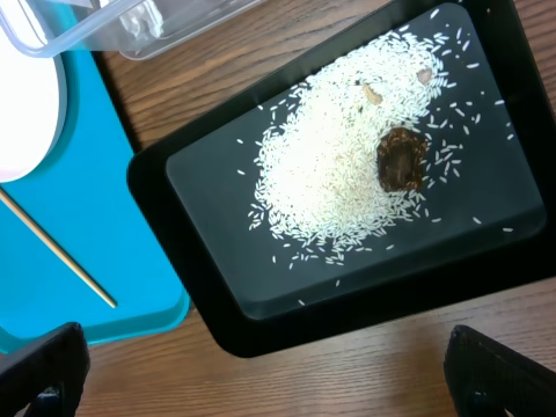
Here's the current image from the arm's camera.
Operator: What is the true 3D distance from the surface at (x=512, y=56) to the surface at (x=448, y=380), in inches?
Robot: 7.8 in
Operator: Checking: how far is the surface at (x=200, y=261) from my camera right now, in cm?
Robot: 32.1 cm
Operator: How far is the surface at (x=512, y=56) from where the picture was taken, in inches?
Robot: 8.5 in
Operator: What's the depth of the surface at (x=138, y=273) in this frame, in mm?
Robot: 358 mm
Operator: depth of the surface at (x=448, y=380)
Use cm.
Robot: 9.6 cm
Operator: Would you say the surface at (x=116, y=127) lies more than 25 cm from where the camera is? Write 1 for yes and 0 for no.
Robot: 1
